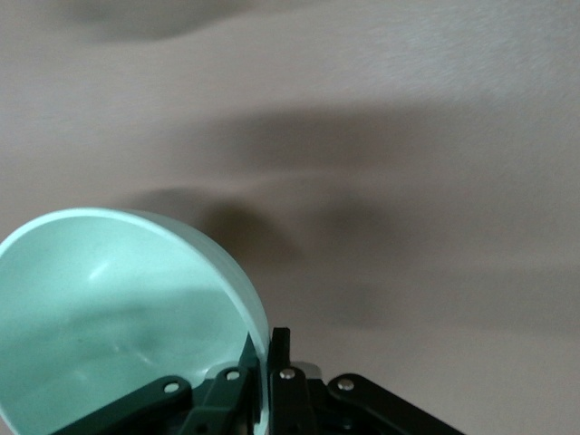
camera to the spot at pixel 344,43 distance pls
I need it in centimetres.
15.9
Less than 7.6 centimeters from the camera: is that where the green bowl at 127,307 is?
No.
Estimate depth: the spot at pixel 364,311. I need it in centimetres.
19.7
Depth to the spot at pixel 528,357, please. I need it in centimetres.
18.2
